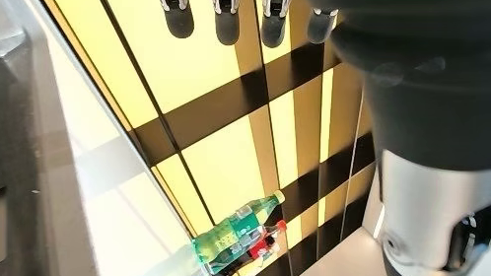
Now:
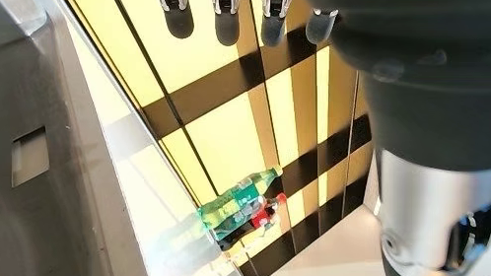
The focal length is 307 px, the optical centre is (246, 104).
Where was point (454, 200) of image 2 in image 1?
on the gripper
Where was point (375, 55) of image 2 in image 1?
on the gripper
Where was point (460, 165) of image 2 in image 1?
on the gripper
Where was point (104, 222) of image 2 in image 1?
out of view
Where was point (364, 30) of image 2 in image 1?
on the gripper
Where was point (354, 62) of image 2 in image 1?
on the gripper
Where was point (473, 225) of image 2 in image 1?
on the gripper
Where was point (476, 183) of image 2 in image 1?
on the gripper
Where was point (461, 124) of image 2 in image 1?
on the gripper
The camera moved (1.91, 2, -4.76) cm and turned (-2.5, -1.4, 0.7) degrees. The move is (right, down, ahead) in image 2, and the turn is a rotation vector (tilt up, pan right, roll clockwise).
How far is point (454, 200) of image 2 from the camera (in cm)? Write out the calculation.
Match in image 1: it moves with the camera, so can't triangulate
Estimated depth ~ 8.2 cm
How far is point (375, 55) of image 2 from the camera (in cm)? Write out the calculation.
Match in image 1: it moves with the camera, so can't triangulate
Estimated depth ~ 6.5 cm
